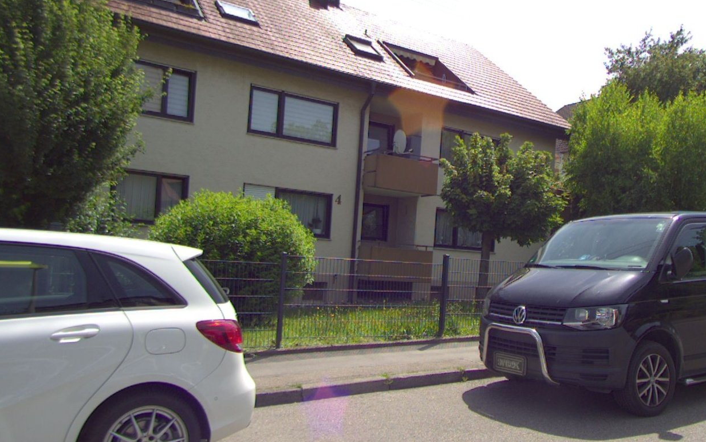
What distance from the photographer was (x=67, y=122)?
766 centimetres

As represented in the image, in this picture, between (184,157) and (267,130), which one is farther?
(267,130)

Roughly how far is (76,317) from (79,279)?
20 centimetres

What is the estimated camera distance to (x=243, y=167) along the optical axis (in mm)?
15796

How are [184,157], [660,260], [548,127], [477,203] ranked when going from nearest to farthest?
[660,260] < [477,203] < [184,157] < [548,127]

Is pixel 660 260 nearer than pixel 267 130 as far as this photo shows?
Yes

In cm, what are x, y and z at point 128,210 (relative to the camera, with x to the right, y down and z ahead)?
(-562, -25, 1473)

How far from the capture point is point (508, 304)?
222 inches

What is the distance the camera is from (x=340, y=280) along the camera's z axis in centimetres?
1714

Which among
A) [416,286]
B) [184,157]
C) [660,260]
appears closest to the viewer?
[660,260]

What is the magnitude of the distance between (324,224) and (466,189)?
5323 millimetres

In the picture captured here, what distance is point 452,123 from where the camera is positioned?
753 inches

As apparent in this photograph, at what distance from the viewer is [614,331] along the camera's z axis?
15.8ft

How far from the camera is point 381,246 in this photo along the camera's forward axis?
1670cm

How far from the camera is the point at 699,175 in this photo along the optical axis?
16491mm

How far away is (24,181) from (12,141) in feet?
2.27

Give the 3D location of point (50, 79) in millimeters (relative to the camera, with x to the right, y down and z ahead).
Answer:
(-3675, -1653, 7274)

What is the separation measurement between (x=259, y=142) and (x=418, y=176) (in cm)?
489

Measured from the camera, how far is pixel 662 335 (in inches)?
205

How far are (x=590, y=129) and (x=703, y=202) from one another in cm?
417

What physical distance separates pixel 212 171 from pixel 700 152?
13931mm

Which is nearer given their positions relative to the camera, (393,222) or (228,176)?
(228,176)

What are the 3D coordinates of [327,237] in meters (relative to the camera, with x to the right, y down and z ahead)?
(-0.73, 0.48, 16.90)
